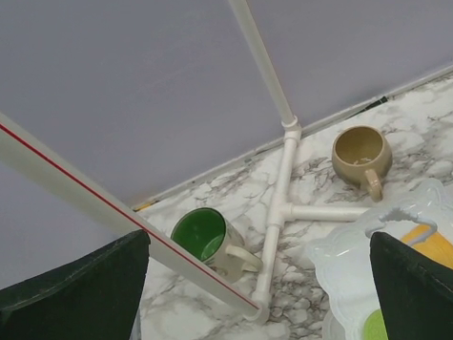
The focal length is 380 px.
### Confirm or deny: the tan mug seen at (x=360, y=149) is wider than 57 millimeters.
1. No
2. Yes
2.

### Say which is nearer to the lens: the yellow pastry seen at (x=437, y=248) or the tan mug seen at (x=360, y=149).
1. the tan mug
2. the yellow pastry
2.

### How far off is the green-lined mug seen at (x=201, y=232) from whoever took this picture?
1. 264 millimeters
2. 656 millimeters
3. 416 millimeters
2.

